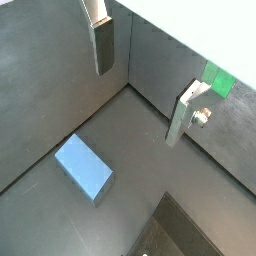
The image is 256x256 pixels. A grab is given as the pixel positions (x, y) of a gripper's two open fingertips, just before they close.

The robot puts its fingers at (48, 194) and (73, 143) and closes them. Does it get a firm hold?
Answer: No

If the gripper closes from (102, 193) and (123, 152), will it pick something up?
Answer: No

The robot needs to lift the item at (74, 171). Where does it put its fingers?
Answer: [[70, 190], [98, 154]]

